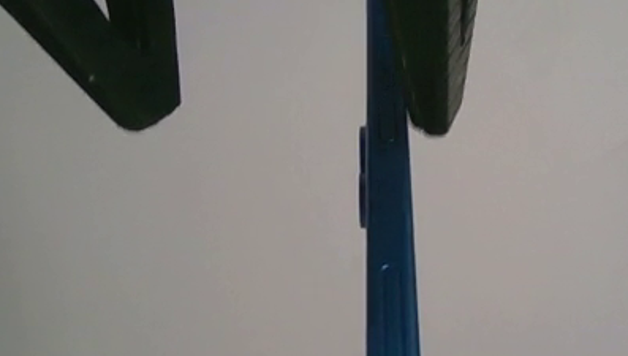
**Given the surface at (x=299, y=233) and the surface at (x=122, y=103), return the one closer to the camera.
Options: the surface at (x=122, y=103) | the surface at (x=299, y=233)**
the surface at (x=122, y=103)

**Okay, the surface at (x=399, y=306) versus the surface at (x=226, y=182): which one's closer to the camera?
Options: the surface at (x=226, y=182) | the surface at (x=399, y=306)**
the surface at (x=399, y=306)

**camera to the surface at (x=563, y=334) distance pls
Options: 1.19 m | 1.76 m | 0.54 m | 0.80 m**
0.54 m

**How far does the camera sit from the surface at (x=241, y=100)?
Options: 1.04 m | 0.51 m**
0.51 m

**What's the straight distance from the surface at (x=399, y=306) over to the surface at (x=226, y=182)?
Options: 1.89 m | 0.69 m | 1.14 m | 0.42 m**
0.42 m

**Looking at this photo, what's the depth of the surface at (x=535, y=75)?
Options: 0.26 m | 0.37 m | 0.18 m | 0.54 m**
0.54 m

